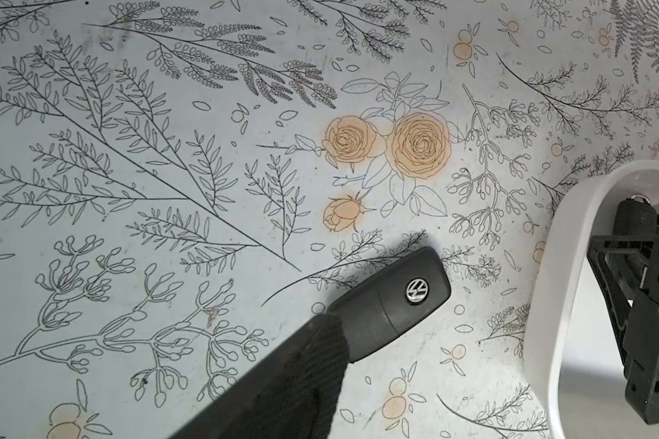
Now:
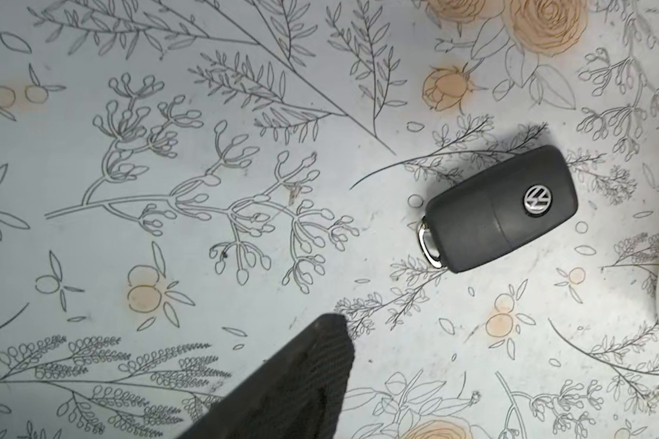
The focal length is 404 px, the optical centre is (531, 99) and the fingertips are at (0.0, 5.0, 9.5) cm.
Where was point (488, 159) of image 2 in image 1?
[378, 264]
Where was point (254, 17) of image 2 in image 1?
[185, 178]
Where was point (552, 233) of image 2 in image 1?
[432, 317]
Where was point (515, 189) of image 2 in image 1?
[399, 285]
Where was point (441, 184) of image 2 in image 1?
[340, 290]
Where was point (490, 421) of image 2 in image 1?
out of view
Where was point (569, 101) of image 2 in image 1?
[441, 210]
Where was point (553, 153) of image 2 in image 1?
[429, 251]
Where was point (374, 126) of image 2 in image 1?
[283, 251]
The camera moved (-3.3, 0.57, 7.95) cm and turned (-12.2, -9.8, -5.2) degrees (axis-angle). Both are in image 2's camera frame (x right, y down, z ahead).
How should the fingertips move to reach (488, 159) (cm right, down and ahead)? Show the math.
Match in image 1: (378, 264)
Lens distortion: small
Corrected for the turn = (378, 264) rotated by (12.2, 9.8, 5.2) degrees = (450, 155)
Disparity in x = 450 − 488 = -38 px
Pixels from centre = 450 − 531 = -81 px
Depth = (focal length × move right − pixels from centre × move ahead) / disparity = (404 × (-3.3) − (-81) × 7.95) / (-38) = (-1333.2 − (-643.95)) / (-38) = -689.25 / (-38) = 18.1 cm
Right of the camera ≈ -1.9 cm
Down from the camera ≈ 2.5 cm
Offset = (right, down, depth) − fingertips = (-1.9, 2.5, 18.1) − (0.0, 5.0, 9.5) = (-1.9, -2.5, 8.6) cm
Between the fingers? no
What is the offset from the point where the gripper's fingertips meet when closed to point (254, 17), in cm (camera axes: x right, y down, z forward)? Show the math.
Match in image 1: (185, 178)
Lens distortion: small, but non-square pixels can throw off triangulation
Depth ≈ 15.5 cm
Right of the camera ≈ -10.7 cm
Down from the camera ≈ -3.0 cm
Offset = (right, down, depth) − fingertips = (-10.7, -3.0, 15.5) − (0.0, 5.0, 9.5) = (-10.7, -8.0, 6.0) cm
Between the fingers? no
